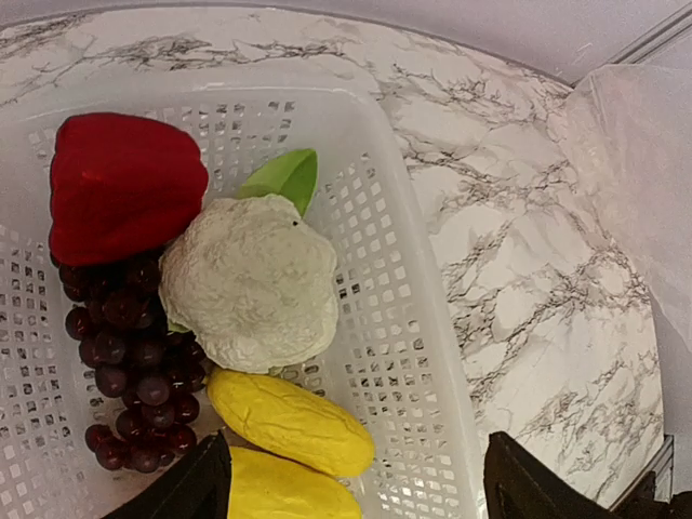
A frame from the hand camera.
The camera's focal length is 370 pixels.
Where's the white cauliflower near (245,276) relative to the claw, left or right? Left.
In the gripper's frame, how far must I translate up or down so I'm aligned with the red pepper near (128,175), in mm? Up: 65 mm.
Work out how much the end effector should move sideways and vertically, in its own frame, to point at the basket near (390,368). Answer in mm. Right: 22 mm; down: 63 mm.
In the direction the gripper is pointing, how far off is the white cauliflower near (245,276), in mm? 91 mm.
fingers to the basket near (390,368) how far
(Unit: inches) 5.2 in.
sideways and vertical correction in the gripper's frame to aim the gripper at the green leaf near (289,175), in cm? Left: 4.4 cm; up: 4.4 cm.
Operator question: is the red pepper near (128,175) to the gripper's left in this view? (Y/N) Y.
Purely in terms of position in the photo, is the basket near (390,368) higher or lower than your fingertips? Higher.
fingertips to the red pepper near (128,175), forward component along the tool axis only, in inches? 3.5 in.
